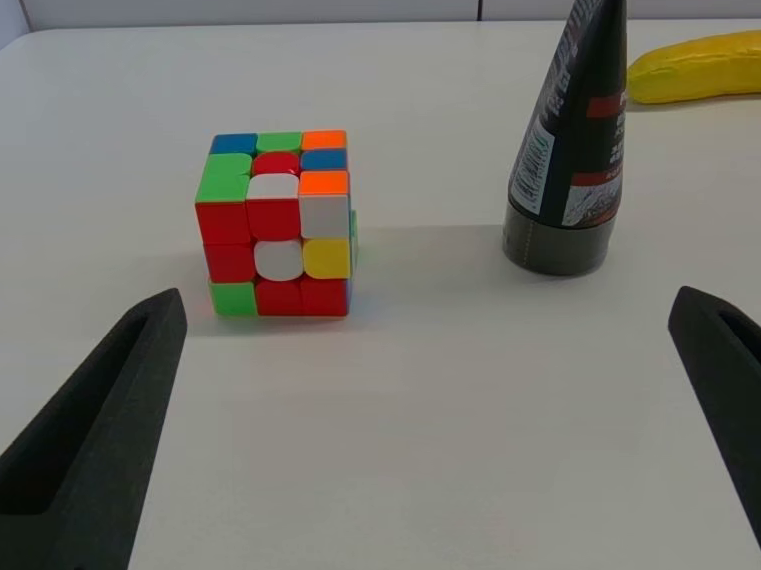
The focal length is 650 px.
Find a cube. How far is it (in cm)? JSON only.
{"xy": [273, 195], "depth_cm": 23.1}
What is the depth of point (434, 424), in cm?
22.3
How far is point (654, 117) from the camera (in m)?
0.410
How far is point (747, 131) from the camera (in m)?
0.395
